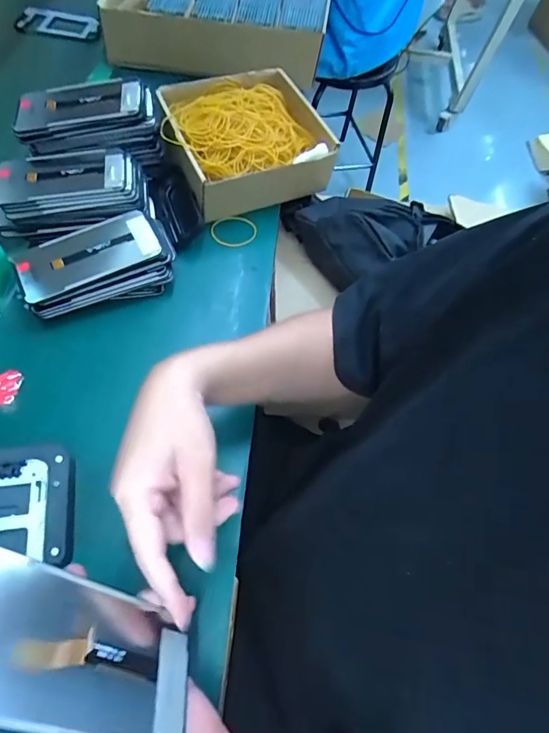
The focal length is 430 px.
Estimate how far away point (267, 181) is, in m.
0.553
